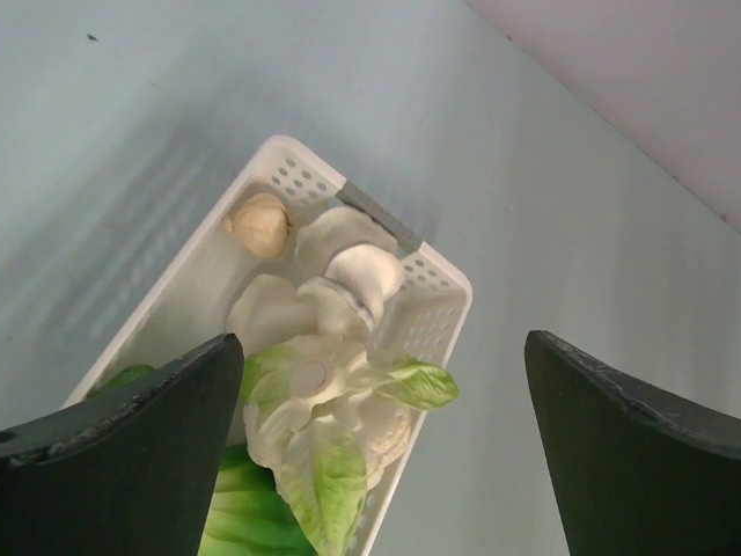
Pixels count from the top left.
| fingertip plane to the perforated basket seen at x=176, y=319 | 5.4 inches |
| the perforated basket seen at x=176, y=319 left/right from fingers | left by 6.2 inches |
